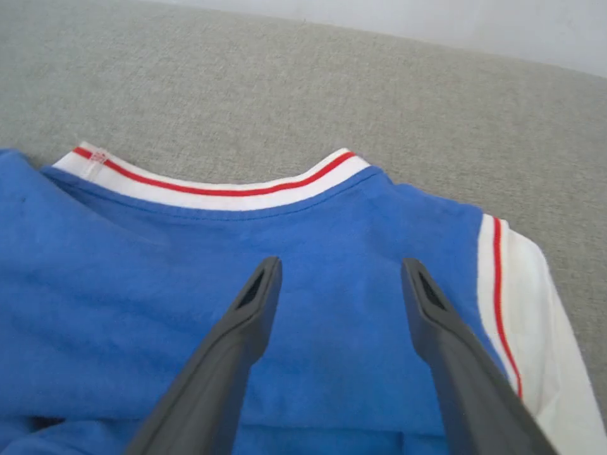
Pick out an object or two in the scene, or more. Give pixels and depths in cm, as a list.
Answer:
- garment [127, 303]: 13.7 cm

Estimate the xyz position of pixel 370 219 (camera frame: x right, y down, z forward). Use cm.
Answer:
(3.6, -0.4, 16.6)

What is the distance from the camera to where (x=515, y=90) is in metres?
0.248

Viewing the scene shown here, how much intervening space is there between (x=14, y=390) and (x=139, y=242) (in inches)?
2.73

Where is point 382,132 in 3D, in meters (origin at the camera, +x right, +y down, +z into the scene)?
(0.056, -0.067, 0.216)

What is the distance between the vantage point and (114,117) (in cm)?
22.0

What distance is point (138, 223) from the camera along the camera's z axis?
172 millimetres

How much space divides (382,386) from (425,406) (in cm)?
2.0

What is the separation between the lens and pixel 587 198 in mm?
194

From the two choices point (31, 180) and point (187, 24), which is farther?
point (187, 24)

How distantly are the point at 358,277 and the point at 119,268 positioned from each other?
0.103 m

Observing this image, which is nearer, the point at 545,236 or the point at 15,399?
the point at 15,399

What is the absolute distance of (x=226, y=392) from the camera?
0.224 ft

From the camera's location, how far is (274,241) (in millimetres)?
167

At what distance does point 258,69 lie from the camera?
0.248 meters

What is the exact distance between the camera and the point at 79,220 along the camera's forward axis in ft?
0.491

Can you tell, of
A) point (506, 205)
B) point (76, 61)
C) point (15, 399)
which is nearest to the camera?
point (15, 399)

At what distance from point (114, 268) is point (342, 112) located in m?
0.170
